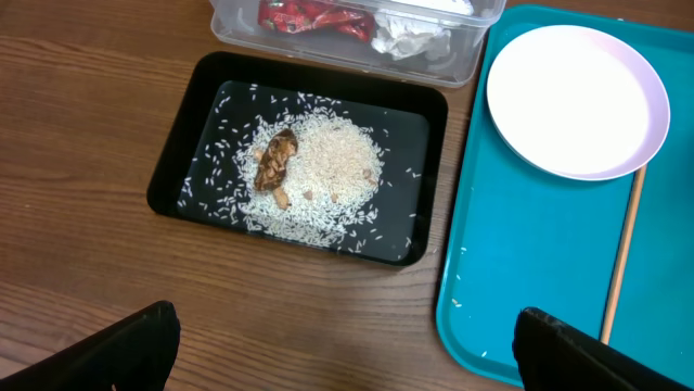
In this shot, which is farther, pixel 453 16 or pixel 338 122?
pixel 338 122

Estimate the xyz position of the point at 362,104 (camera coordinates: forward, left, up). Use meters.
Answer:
(0.394, -0.016, 0.103)

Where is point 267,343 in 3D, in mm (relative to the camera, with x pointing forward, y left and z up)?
(330, 76, -138)

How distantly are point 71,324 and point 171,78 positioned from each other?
0.922 ft

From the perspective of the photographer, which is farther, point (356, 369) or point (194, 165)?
point (194, 165)

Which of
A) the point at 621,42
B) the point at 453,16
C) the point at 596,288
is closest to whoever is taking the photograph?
the point at 453,16

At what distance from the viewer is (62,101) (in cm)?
41.1

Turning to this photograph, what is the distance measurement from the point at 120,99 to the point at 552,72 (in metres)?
0.498

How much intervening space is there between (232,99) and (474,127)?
0.885ft

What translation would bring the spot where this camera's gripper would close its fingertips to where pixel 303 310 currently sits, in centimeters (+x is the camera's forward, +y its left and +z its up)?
(24.2, 4.2, -7.5)

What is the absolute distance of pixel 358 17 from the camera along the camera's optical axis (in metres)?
0.390

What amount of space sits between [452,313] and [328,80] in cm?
26.9

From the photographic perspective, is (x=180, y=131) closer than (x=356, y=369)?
No

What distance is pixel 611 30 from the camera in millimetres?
404

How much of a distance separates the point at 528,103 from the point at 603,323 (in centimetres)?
23.1

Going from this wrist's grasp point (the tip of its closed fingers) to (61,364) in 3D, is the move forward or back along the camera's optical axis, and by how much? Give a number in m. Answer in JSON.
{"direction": "back", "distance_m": 0.035}

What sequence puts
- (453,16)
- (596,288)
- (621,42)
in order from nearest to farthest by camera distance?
(453,16)
(596,288)
(621,42)

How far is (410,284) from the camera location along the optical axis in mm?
342

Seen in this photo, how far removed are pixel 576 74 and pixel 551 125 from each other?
0.073 m

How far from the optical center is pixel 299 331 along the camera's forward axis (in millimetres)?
332

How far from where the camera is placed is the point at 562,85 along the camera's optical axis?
0.390 m

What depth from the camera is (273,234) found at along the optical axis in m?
0.356

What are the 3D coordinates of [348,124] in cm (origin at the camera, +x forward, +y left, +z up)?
(38.8, 0.0, 7.9)

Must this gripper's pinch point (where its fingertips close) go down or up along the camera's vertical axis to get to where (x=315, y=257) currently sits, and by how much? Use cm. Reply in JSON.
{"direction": "down", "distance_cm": 2.7}

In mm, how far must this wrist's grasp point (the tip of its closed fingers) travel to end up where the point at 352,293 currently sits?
252

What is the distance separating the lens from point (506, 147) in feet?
1.234

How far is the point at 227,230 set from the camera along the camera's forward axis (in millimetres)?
361
